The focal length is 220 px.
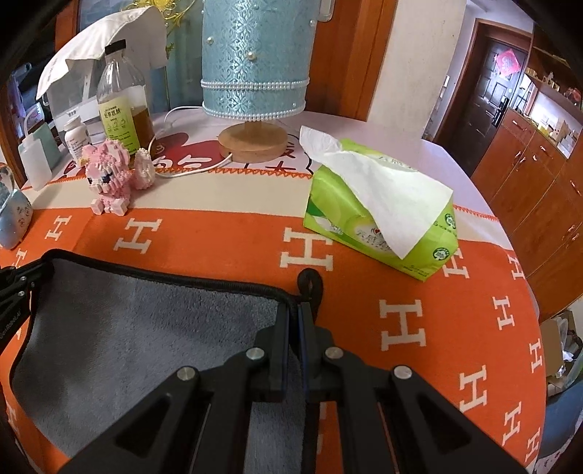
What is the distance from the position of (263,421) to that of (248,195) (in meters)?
0.21

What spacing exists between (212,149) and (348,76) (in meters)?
0.33

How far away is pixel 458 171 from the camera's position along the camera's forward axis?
366 mm

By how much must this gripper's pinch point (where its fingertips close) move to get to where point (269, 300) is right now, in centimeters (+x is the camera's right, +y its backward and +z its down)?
(-1.8, -2.8, -0.1)

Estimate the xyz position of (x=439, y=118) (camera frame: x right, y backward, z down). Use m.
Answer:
(1.899, -2.022, -1.702)

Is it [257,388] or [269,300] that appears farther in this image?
[269,300]

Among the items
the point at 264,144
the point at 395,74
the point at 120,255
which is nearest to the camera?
the point at 120,255

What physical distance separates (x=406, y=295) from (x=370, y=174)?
0.368 ft

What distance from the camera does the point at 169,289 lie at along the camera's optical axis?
155 mm

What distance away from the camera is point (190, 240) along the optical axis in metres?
0.19

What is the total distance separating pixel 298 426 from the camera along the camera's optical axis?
10.8 centimetres

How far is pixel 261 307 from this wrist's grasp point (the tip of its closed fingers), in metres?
0.03

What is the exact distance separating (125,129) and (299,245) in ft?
0.91

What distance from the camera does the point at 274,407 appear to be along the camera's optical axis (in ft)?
0.38

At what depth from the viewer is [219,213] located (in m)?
0.22

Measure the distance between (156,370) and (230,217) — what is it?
6.11 inches

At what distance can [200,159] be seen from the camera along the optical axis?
0.900 ft

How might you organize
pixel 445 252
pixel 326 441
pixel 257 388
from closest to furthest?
pixel 257 388 → pixel 326 441 → pixel 445 252

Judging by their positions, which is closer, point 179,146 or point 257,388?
point 257,388

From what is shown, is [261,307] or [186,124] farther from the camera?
[186,124]

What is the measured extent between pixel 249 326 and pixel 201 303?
0.132 feet

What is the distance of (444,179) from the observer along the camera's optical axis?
1.076 ft

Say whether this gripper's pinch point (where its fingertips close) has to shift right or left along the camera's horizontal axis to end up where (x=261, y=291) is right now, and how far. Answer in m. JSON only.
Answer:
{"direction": "left", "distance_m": 0.023}

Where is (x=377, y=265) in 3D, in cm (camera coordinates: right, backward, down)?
(8.0, -20.0, 1.4)

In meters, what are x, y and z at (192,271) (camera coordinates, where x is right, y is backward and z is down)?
(-0.085, -0.176, 0.018)

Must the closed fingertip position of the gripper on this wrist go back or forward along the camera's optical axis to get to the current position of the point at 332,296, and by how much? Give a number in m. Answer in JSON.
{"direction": "forward", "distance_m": 0.048}

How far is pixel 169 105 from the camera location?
0.42 metres
